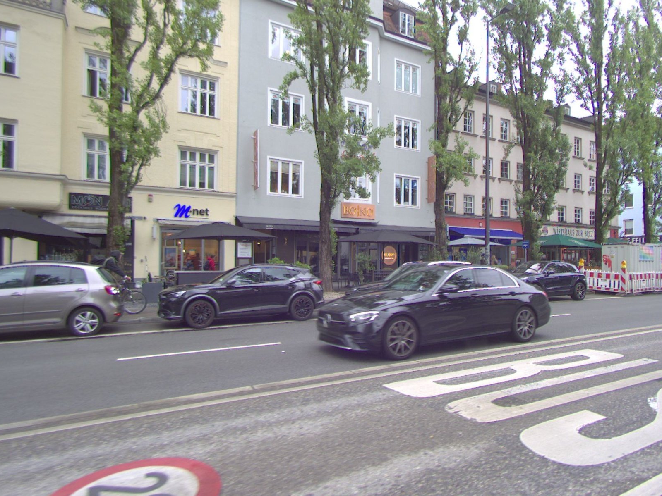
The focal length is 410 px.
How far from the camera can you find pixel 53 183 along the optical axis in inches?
694

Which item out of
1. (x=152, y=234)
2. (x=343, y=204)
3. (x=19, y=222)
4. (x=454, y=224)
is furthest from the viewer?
(x=454, y=224)

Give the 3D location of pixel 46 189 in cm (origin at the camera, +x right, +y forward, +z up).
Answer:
(-1195, 1752, 236)

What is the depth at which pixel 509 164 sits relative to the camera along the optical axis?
32.3 meters

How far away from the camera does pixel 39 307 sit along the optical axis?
8627 mm

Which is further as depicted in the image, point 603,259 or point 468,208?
point 468,208

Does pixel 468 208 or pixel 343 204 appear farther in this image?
pixel 468 208

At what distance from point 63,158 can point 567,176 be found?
3735cm

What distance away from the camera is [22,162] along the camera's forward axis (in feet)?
56.4

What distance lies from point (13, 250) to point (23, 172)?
3.27 m

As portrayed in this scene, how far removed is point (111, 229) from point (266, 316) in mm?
6670

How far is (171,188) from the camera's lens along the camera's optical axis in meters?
20.6

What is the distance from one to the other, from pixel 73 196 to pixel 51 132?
2712 mm

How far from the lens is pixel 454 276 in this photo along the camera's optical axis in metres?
8.39

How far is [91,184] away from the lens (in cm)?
1902

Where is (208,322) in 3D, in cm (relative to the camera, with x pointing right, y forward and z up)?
(-301, 1012, -177)

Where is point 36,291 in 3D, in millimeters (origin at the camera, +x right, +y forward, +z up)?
(-6062, 8593, -868)

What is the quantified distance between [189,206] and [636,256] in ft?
75.3

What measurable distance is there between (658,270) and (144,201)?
1048 inches

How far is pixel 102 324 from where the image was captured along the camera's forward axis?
9.86 meters

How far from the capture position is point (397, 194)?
3160cm

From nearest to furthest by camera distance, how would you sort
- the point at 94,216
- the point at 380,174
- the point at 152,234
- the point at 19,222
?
the point at 19,222, the point at 94,216, the point at 152,234, the point at 380,174

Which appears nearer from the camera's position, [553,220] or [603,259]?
[603,259]
